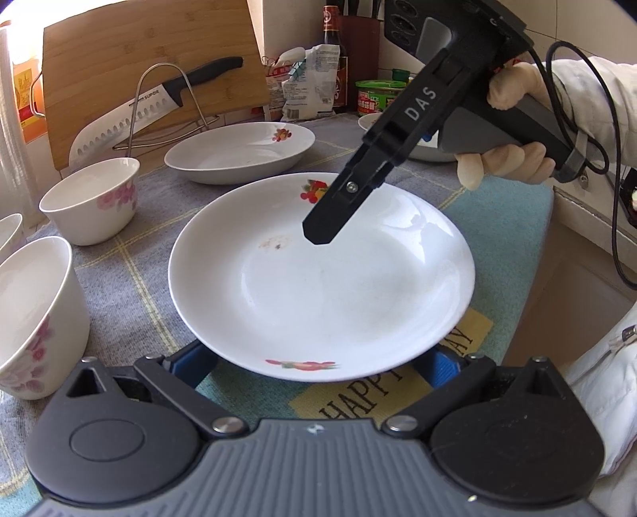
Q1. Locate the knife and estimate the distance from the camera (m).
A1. <126, 114>, 0.304 meters

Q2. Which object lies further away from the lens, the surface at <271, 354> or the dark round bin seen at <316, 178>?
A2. I can't spot any dark round bin.

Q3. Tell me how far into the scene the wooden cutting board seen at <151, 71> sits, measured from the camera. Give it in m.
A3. About 0.307 meters.

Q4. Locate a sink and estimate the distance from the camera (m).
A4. I can't tell, because I don't see any sink.

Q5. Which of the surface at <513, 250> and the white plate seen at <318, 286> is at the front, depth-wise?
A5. Closer: the white plate seen at <318, 286>

